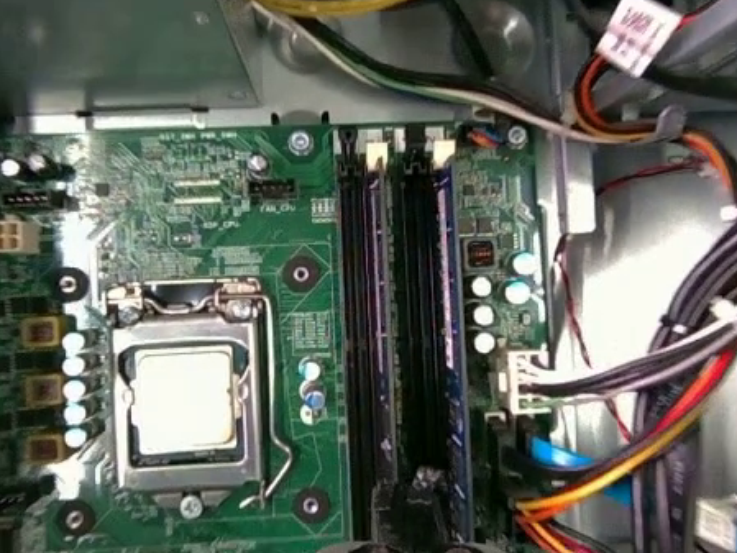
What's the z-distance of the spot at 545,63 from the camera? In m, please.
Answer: ~0.23 m
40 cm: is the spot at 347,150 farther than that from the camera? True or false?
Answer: False
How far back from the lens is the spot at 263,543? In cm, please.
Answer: ~21 cm
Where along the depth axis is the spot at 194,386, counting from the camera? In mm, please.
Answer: ~206 mm
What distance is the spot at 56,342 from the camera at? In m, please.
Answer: ~0.20 m
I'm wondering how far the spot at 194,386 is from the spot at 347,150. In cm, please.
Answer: ~9 cm
